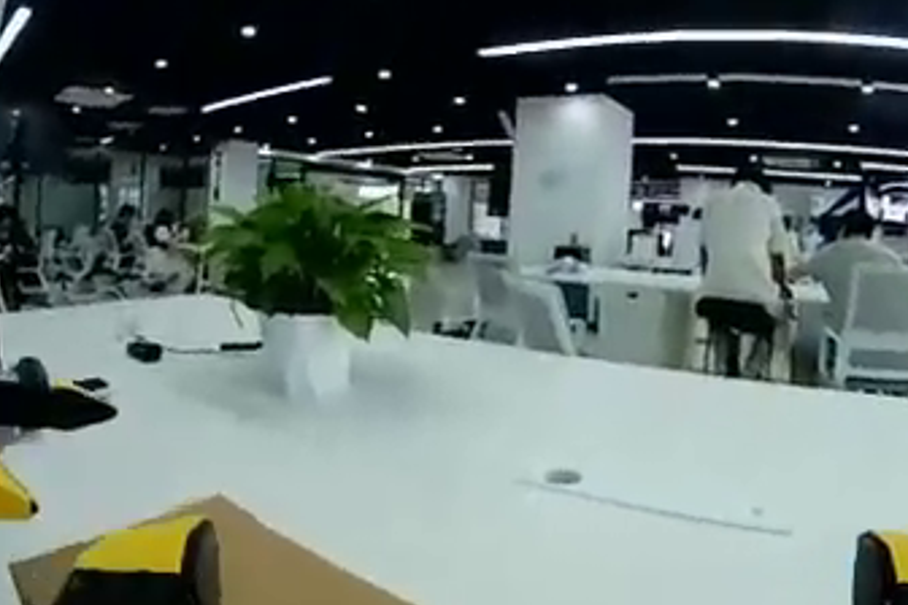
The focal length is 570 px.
### Looking at the plant, how wide is it?
(A) 9 centimeters
(B) 18 centimeters
(C) 35 centimeters
(B)

### How far does the camera sit from the plant?
(A) 77 centimeters
(B) 37 centimeters
(A)

